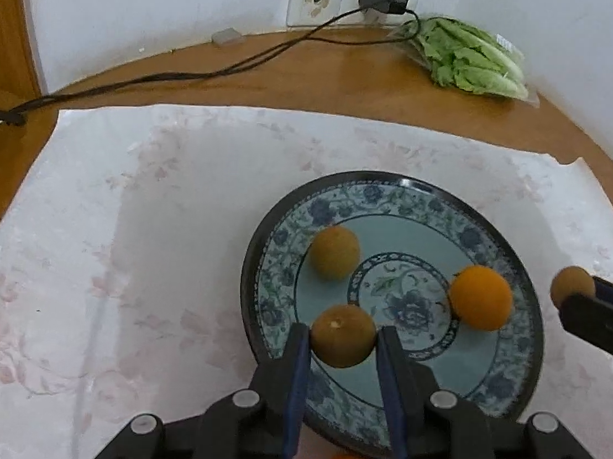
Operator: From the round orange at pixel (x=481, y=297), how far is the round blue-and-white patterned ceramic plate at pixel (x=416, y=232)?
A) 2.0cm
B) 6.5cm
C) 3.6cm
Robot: B
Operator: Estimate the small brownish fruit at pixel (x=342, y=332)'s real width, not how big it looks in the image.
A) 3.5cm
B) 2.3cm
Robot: B
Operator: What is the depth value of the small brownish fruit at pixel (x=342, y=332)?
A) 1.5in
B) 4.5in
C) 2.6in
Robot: B
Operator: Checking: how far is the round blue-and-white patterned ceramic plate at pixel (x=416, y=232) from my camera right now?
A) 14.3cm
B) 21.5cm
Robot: B
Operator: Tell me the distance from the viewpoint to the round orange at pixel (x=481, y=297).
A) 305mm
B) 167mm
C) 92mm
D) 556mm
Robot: B
